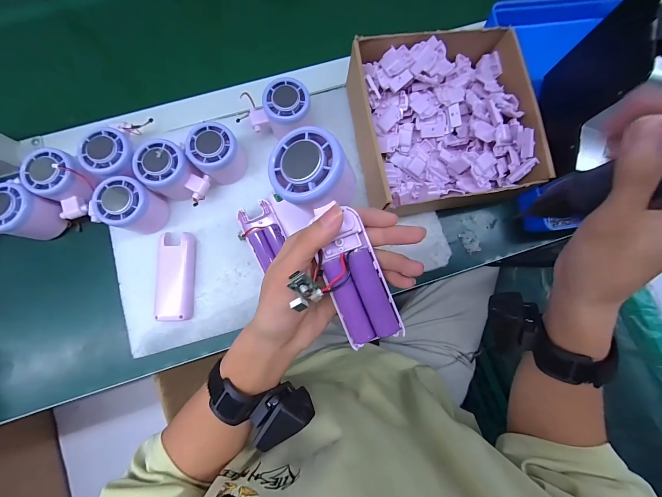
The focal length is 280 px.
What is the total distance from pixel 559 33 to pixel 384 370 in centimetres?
57.2

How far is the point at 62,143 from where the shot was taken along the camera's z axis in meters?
0.38

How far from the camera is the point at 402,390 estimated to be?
1.268ft

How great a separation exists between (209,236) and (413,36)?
1.129 feet

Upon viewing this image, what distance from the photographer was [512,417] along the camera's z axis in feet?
1.03

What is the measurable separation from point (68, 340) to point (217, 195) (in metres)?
0.26

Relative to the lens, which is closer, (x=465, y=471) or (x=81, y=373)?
(x=465, y=471)

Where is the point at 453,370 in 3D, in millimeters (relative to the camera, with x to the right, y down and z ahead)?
(207, 206, 475)

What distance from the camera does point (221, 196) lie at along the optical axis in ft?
1.19

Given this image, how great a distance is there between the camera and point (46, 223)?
0.33 metres

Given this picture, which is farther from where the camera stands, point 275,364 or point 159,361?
point 159,361

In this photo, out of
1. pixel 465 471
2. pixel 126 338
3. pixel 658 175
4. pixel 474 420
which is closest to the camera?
pixel 658 175

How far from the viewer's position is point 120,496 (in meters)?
0.23

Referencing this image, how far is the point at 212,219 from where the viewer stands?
14.10 inches

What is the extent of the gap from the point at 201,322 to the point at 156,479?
147mm

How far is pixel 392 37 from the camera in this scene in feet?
1.07

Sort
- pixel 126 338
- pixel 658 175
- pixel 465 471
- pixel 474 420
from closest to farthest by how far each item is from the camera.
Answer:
1. pixel 658 175
2. pixel 465 471
3. pixel 126 338
4. pixel 474 420

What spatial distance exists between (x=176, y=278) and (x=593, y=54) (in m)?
0.54

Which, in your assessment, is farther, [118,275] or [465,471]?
[118,275]

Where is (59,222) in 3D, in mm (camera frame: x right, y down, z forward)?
(-332, -32, 343)

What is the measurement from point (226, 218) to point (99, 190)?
0.13m

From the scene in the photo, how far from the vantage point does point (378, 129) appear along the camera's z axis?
34.3 cm

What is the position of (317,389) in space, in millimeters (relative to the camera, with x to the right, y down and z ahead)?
(-18, 180, 360)
